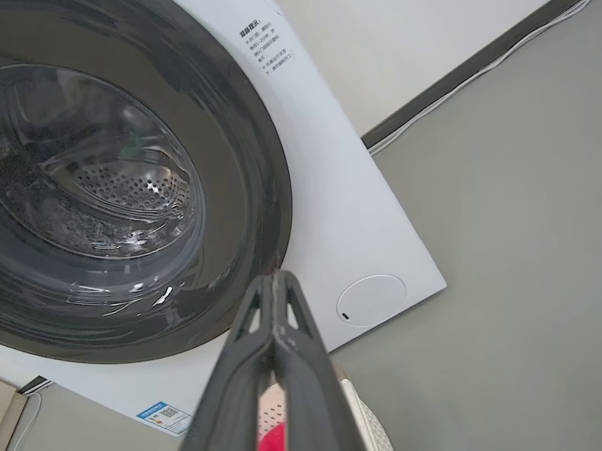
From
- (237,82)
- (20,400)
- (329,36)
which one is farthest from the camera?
(20,400)

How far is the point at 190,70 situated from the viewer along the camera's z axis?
0.335 meters

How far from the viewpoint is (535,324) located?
527mm

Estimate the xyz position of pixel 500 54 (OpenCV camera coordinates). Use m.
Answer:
(0.572, -0.491, 1.108)

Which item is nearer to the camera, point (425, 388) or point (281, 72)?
point (281, 72)

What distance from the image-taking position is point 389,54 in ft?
3.389

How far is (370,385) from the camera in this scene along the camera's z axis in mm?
602

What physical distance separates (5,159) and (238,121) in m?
0.313

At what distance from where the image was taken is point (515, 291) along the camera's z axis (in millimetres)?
579

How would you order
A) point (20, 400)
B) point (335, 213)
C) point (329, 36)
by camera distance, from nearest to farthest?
point (335, 213), point (329, 36), point (20, 400)

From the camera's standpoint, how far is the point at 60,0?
0.289 m

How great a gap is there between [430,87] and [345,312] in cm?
79.8

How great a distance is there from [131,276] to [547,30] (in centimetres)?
123.4

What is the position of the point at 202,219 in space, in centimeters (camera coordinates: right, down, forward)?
(-12.7, -0.7, 45.4)

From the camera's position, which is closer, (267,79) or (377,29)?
(267,79)

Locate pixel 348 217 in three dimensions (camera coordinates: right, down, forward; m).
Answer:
(0.065, -0.012, 0.509)

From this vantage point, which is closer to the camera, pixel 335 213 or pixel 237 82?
pixel 237 82

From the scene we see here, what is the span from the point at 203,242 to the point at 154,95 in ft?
0.617

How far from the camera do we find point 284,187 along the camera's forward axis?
1.345 feet

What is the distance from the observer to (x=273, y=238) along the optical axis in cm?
45.0

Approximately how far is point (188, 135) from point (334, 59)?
741 mm

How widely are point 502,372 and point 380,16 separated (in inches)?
34.82

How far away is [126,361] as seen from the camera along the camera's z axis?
527 millimetres
